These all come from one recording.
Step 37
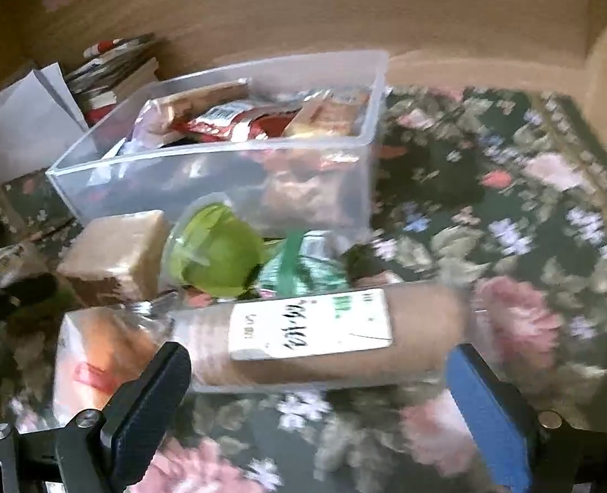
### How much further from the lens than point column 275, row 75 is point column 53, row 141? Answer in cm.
Subtracting the depth of point column 275, row 75 from that of point column 53, row 141 gives 5.9 centimeters.

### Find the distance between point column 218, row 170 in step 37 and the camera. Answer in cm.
Point column 218, row 170 in step 37 sits 18.2 centimeters from the camera.

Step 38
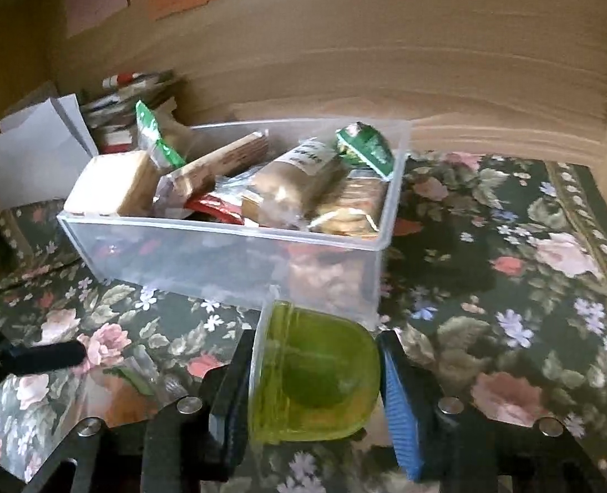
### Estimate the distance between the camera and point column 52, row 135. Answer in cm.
The camera depth at point column 52, row 135 is 32.0 centimeters.

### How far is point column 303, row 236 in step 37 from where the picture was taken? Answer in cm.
Point column 303, row 236 in step 37 has a depth from the camera of 17.4 centimeters.

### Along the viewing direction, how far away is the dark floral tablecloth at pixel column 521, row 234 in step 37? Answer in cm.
The dark floral tablecloth at pixel column 521, row 234 in step 37 is at a depth of 17.5 centimeters.

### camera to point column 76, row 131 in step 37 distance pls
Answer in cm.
The distance from the camera to point column 76, row 131 in step 37 is 33.9 centimeters.

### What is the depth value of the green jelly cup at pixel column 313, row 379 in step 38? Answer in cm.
The green jelly cup at pixel column 313, row 379 in step 38 lies at roughly 9.2 centimeters from the camera.

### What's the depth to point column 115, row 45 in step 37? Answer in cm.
The camera sees point column 115, row 45 in step 37 at a depth of 34.0 centimeters.

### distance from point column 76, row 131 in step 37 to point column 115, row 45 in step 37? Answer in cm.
Measured in 3D, the distance from point column 76, row 131 in step 37 to point column 115, row 45 in step 37 is 12.5 centimeters.

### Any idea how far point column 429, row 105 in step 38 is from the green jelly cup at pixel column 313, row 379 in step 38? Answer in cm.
Point column 429, row 105 in step 38 and the green jelly cup at pixel column 313, row 379 in step 38 sit about 31.7 centimeters from each other.

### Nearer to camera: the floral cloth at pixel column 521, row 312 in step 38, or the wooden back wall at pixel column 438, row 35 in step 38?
In the depth comparison of the floral cloth at pixel column 521, row 312 in step 38 and the wooden back wall at pixel column 438, row 35 in step 38, the closer one is the floral cloth.

